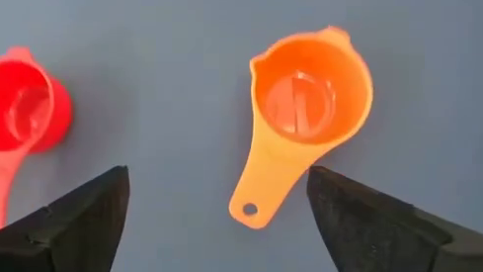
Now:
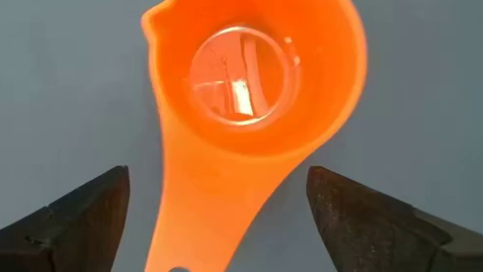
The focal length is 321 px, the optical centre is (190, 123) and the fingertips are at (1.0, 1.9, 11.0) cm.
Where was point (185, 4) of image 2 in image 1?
[272, 58]
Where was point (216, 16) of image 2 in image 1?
[288, 67]
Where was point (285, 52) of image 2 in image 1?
[327, 92]
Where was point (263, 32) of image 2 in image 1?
[313, 79]
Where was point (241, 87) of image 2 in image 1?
[299, 108]
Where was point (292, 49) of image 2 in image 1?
[331, 90]
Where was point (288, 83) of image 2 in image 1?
[328, 108]
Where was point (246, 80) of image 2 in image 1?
[302, 105]
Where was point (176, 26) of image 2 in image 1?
[266, 69]
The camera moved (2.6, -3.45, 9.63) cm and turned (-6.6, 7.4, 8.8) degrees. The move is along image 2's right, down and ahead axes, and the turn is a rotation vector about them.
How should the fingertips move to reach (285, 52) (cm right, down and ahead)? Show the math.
Same point in image 1: (327, 92)
Lens distortion: small, but the point shifts too little to triangulate reliably
Estimated depth ~ 15.5 cm
Right of the camera = (x - centre x) * depth / focal length = (285 - 190) * 15.5 / 321 = 4.6 cm
Down from the camera = (y - centre y) * depth / focal length = (52 - 123) * 15.5 / 321 = -3.4 cm
Offset = (right, down, depth) - fingertips = (4.6, -3.4, 15.5) - (1.0, 1.9, 11.0) = (3.6, -5.3, 4.5) cm
If I closed now, would that point be between the fingertips? no
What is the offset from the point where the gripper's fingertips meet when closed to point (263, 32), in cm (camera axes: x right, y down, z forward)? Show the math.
Same point in image 1: (313, 79)
Lens distortion: small
Without the rotation = (313, 79) rotated by (6.6, -7.4, -8.8) degrees = (259, 28)
Disparity in x = 259 - 263 = -4 px, too small to triangulate
Estimated depth ~ 15.7 cm
Right of the camera = (x - centre x) * depth / focal length = (263 - 190) * 15.7 / 321 = 3.6 cm
Down from the camera = (y - centre y) * depth / focal length = (32 - 123) * 15.7 / 321 = -4.5 cm
Offset = (right, down, depth) - fingertips = (3.6, -4.5, 15.7) - (1.0, 1.9, 11.0) = (2.6, -6.4, 4.7) cm
If I closed now, would that point be between the fingertips? no
